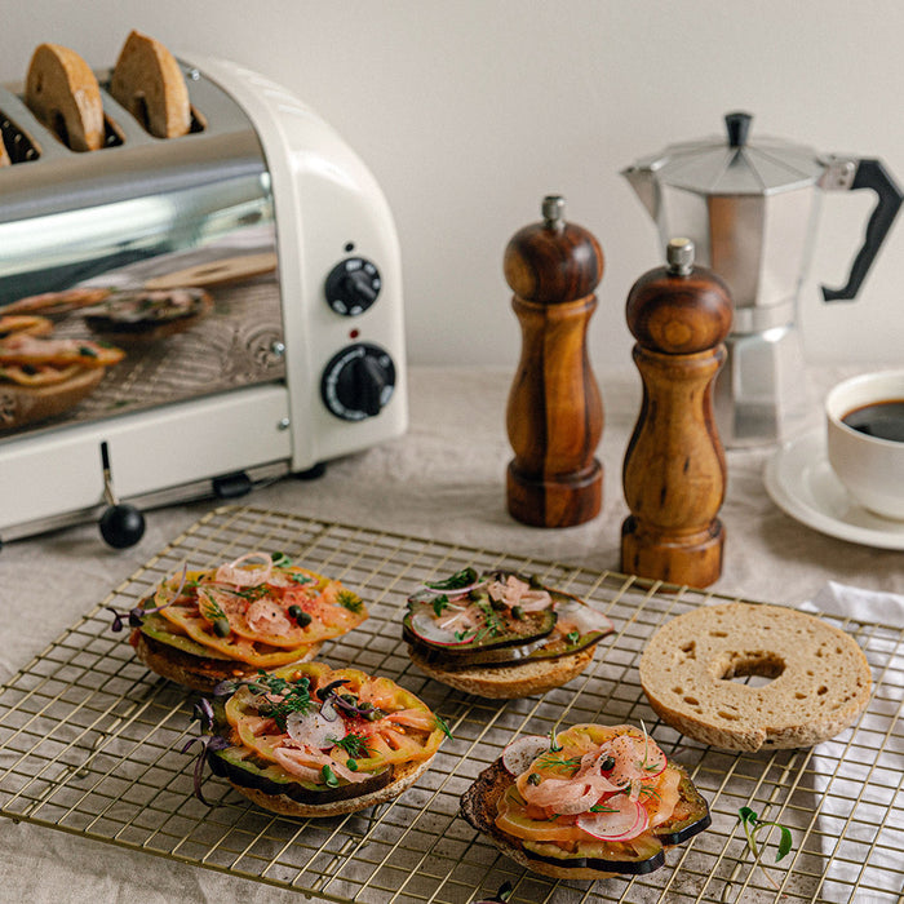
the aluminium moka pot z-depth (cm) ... 106.7
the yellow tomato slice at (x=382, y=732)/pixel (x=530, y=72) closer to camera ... yellow tomato slice at (x=382, y=732)
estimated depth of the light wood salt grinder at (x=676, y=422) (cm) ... 93.9
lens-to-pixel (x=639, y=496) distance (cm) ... 95.7
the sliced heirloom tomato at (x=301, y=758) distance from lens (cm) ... 78.1
